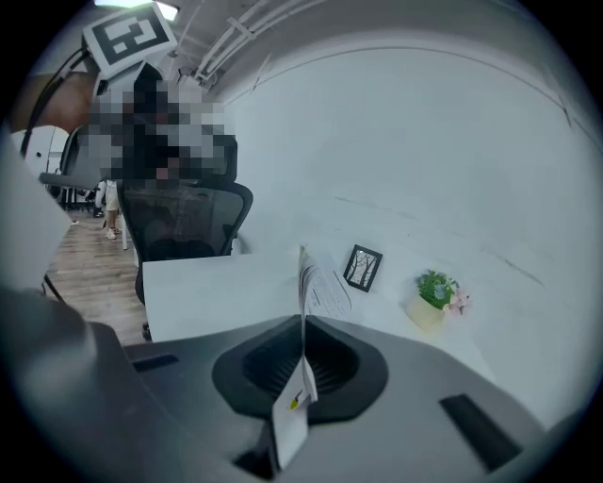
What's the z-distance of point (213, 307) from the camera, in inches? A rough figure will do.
9 inches.
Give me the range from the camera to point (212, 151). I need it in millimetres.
364 millimetres.
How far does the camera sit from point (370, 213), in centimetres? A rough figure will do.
52 centimetres.
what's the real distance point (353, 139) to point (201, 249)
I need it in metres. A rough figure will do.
0.86 metres.
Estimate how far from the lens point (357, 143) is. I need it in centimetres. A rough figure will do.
54 centimetres.
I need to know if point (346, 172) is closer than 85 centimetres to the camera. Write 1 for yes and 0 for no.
1
